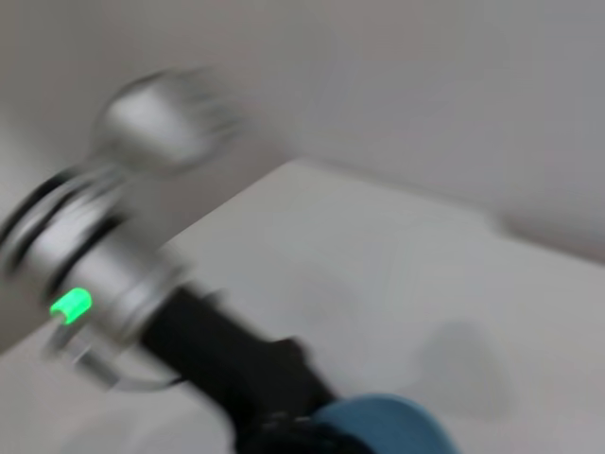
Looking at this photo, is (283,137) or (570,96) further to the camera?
(283,137)

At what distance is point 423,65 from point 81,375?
1.589ft

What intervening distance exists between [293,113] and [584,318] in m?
0.421

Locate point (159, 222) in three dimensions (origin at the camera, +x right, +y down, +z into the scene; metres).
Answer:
(-0.307, -0.012, 1.176)

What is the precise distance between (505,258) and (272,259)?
0.269m

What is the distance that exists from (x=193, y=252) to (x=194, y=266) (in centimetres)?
3.6

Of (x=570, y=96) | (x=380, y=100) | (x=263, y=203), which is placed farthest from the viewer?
(x=263, y=203)

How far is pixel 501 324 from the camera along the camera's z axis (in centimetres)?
47.0

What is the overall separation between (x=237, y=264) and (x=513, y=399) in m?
0.379

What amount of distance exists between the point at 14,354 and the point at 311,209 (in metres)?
0.419

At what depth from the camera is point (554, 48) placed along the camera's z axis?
16.05 inches

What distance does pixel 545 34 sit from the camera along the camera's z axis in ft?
1.330

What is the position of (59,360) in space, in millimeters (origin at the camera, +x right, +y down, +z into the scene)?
(-294, 156, 681)

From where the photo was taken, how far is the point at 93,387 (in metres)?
0.615

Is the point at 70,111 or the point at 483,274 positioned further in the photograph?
the point at 70,111

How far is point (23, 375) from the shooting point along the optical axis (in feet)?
2.250

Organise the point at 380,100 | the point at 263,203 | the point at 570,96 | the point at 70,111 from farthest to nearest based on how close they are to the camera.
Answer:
the point at 70,111
the point at 263,203
the point at 380,100
the point at 570,96

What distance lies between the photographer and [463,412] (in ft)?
1.364

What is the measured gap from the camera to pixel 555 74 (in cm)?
41.9

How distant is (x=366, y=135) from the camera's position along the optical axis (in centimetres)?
63.6

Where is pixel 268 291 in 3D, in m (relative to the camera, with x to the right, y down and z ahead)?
(-0.044, 0.070, 0.630)

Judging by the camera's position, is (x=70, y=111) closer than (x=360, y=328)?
No

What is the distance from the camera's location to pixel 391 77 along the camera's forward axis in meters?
0.545
